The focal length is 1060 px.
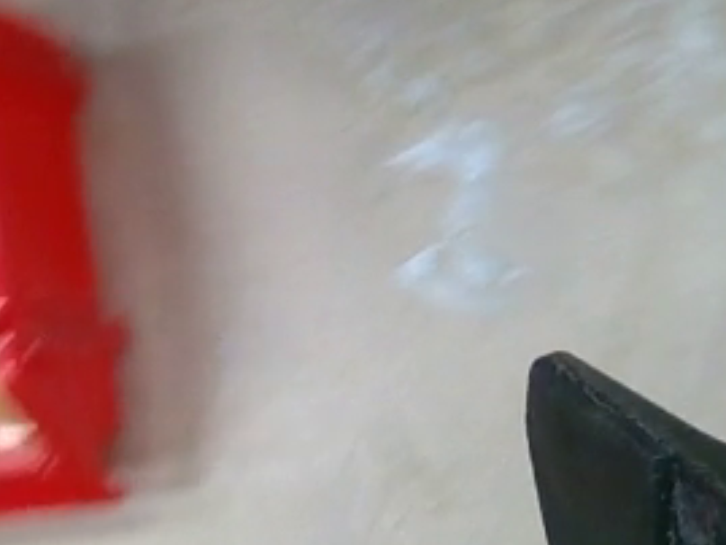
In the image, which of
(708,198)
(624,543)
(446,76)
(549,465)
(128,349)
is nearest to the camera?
(624,543)

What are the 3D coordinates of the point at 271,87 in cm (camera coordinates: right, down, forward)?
(-3.2, -6.3, 36.0)

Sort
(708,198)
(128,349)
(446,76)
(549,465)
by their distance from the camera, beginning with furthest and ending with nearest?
1. (128,349)
2. (446,76)
3. (708,198)
4. (549,465)

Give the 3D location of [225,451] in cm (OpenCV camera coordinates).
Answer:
(-4.7, 6.0, 35.5)

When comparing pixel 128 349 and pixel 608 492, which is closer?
pixel 608 492

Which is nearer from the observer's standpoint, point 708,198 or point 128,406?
point 708,198

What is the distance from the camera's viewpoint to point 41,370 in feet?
1.002

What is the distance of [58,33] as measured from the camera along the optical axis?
384 millimetres

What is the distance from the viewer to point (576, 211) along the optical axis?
0.330 m

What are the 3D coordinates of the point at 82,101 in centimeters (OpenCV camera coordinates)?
(-10.2, -6.2, 37.8)

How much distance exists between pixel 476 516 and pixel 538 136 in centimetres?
11.9

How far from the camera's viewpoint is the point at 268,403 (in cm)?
35.2

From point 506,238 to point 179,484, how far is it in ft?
0.449

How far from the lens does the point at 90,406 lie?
0.333 meters

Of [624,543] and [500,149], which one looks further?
[500,149]

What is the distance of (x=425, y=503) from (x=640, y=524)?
230 mm

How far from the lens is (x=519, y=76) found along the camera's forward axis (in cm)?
33.7

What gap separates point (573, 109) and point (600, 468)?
8.85 inches

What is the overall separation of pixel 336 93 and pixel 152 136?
0.068 meters

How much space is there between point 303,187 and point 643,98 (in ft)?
0.361

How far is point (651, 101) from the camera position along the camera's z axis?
1.070ft

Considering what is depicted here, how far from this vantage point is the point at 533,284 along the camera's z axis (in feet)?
1.088

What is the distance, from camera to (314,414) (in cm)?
34.7
